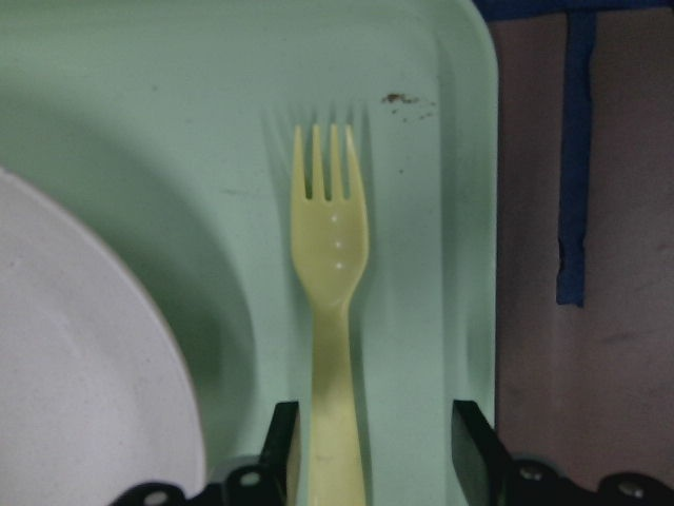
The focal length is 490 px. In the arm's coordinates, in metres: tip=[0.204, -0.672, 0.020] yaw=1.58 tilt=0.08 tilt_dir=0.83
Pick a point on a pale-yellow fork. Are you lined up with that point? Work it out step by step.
Pale-yellow fork: at (332, 254)
Spot straight below the gripper: (368, 400)
Gap right in the picture ≈ -0.011 m
Gap up in the picture ≈ 0.056 m
Picture right, in the arm's axes = (cos(yaw), sin(yaw)) = (cos(1.58), sin(1.58)) = (-0.009, 1.000)
Picture up, in the arm's axes = (-sin(yaw), cos(yaw)) = (-1.000, -0.009)
Move = gap right * picture right + gap up * picture up = -0.011 * (-0.009, 1.000) + 0.056 * (-1.000, -0.009) = (-0.056, -0.012) m
New position = tip + move = (0.204, -0.672) + (-0.056, -0.012) = (0.148, -0.684) m
Distance to move = sqrt((-0.056)^2 + (-0.012)^2) = 0.057 m
Lined up (within 0.02 m)? 0.057 >= 0.02, so no
